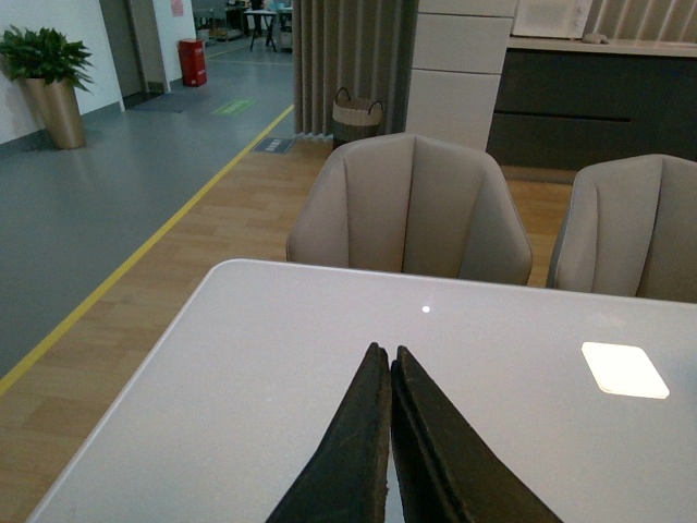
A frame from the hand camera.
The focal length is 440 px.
Operator: please estimate depth for the point at (266, 445)
[cm] Roughly is fine. Just the number.
Robot: 47
Operator: please estimate depth for the point at (206, 347)
[cm] Roughly is fine. Just the number.
Robot: 60
Operator: please estimate depth for the point at (423, 331)
[cm] Roughly is fine. Just the number.
Robot: 64
